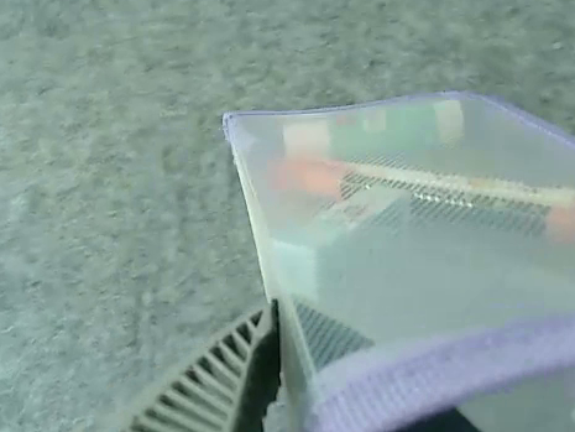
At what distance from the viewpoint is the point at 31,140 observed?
30.0cm

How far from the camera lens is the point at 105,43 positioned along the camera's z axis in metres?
0.314

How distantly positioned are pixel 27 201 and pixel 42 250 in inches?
1.10

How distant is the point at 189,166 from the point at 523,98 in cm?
17.2

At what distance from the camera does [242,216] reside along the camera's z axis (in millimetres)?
275

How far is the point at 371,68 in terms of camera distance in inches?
11.52

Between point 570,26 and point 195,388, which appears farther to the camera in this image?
point 570,26

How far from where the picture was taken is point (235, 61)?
0.302 m

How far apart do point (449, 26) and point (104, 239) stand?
0.684 ft

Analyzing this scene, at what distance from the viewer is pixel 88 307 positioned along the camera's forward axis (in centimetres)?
26.9

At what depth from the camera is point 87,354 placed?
263 millimetres

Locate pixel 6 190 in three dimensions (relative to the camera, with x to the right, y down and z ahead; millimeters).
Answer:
(-141, -13, 293)

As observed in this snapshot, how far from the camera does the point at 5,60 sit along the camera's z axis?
0.317 m

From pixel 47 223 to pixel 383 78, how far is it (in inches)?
7.25

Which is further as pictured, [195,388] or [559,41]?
[559,41]

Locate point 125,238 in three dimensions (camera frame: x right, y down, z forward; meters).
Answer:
(-0.079, 0.011, 0.278)

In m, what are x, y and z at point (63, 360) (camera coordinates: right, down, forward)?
(-0.102, 0.066, 0.263)

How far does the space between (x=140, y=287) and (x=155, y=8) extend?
15.6cm

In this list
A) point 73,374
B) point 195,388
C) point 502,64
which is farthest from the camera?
point 502,64

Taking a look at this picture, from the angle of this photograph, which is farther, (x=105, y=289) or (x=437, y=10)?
(x=437, y=10)

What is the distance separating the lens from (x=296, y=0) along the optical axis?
0.310 m

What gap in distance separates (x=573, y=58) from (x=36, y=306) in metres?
0.293

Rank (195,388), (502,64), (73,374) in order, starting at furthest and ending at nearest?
1. (502,64)
2. (73,374)
3. (195,388)
